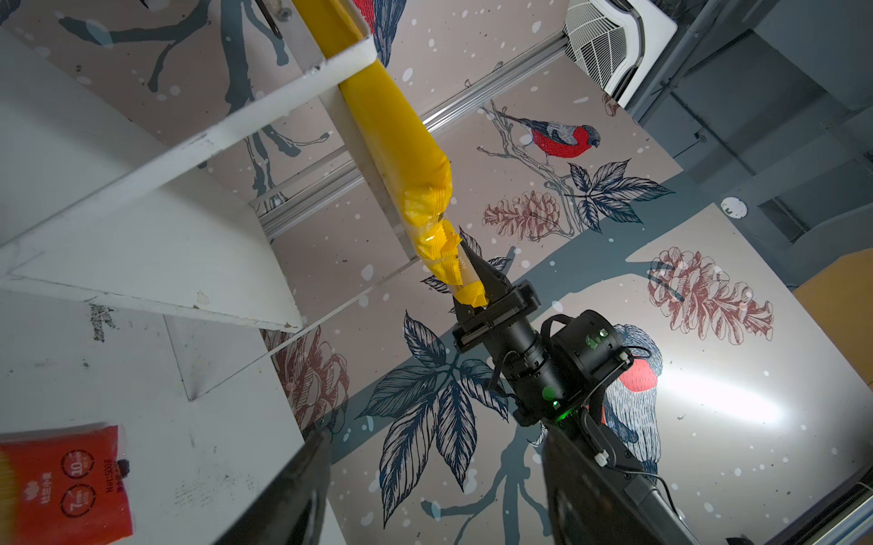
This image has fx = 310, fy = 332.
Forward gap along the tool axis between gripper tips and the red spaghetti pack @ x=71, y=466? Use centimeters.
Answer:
About 8.5 cm.
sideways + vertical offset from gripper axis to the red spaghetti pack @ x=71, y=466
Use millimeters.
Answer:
It's 271 mm to the left and 142 mm down.
